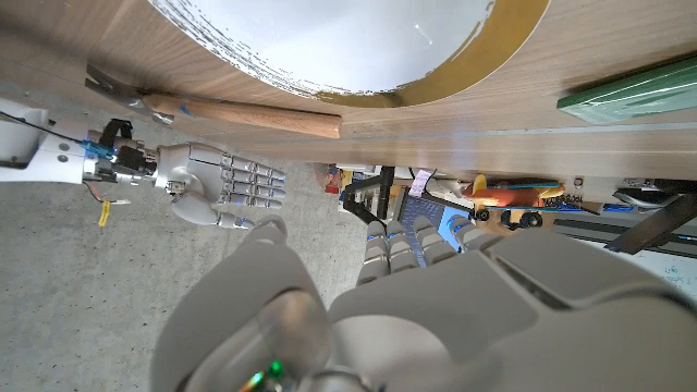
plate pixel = (x=359, y=44)
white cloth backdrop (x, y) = can't see any white cloth backdrop
